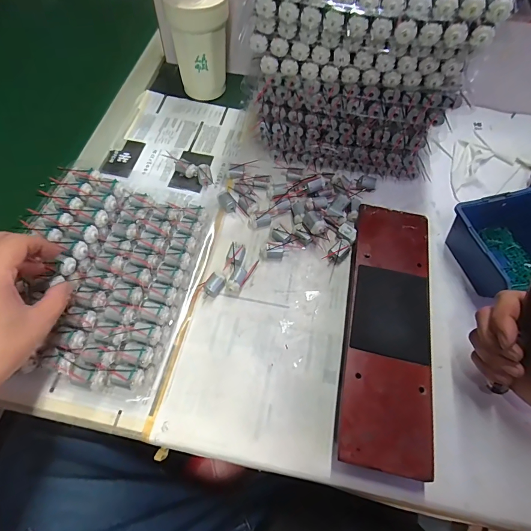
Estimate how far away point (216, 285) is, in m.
0.386
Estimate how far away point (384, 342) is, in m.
0.357
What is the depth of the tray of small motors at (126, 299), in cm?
38.2
